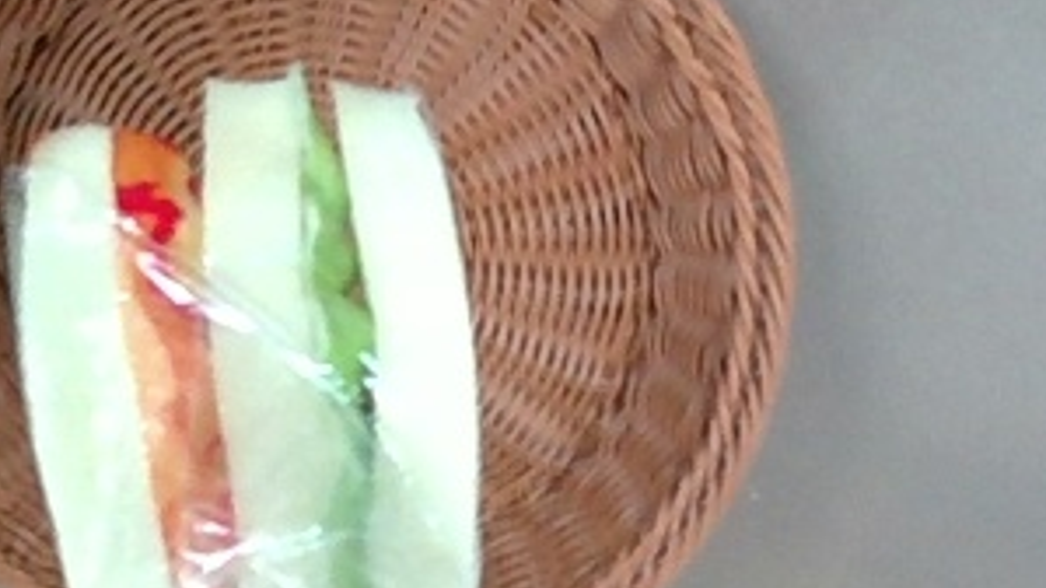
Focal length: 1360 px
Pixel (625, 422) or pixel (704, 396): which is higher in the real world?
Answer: pixel (704, 396)
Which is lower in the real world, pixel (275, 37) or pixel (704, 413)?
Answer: pixel (275, 37)
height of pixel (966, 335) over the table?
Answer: about 0.0 cm
